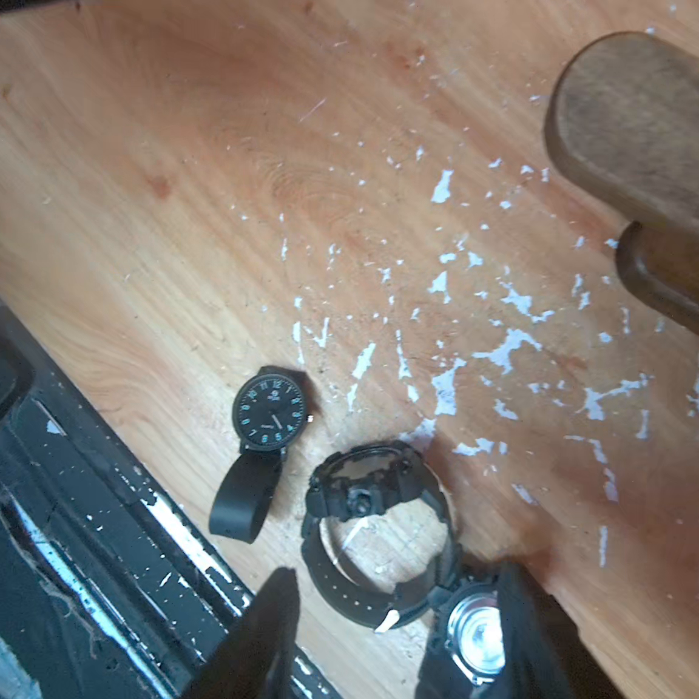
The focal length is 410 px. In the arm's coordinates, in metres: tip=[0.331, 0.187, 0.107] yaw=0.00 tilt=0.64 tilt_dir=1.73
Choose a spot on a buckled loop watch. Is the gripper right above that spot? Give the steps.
Buckled loop watch: pixel (380, 498)
Where the gripper would land: (427, 511)
Error right in the picture ~ -0.018 m
Error up in the picture ~ 0.008 m
Picture right, in the arm's axes = (cos(yaw), sin(yaw)) = (cos(0.00), sin(0.00)) = (1.000, 0.000)
Picture up, in the arm's axes = (-sin(yaw), cos(yaw)) = (0.000, 1.000)
Move = error right * picture right + error up * picture up = -0.018 * (1.000, 0.000) + 0.008 * (0.000, 1.000) = (-0.018, 0.008) m
New position = tip + move = (0.331, 0.187) + (-0.018, 0.008) = (0.313, 0.195) m
Distance to move = sqrt((-0.018)**2 + 0.008**2) = 0.01970 m
Lined up (within 0.02 m)? 0.01970 < 0.02, so yes
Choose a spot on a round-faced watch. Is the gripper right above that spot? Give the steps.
Round-faced watch: pixel (269, 405)
Where the gripper would land: (427, 511)
Error right in the picture ~ -0.072 m
Error up in the picture ~ 0.043 m
Picture right, in the arm's axes = (cos(yaw), sin(yaw)) = (cos(0.00), sin(0.00)) = (1.000, 0.000)
Picture up, in the arm's axes = (-sin(yaw), cos(yaw)) = (0.000, 1.000)
Move = error right * picture right + error up * picture up = -0.072 * (1.000, 0.000) + 0.043 * (0.000, 1.000) = (-0.072, 0.043) m
New position = tip + move = (0.331, 0.187) + (-0.072, 0.043) = (0.259, 0.230) m
Distance to move = sqrt((-0.072)**2 + 0.043**2) = 0.084 m
Lined up (within 0.02 m)? 0.084 >= 0.02, so no
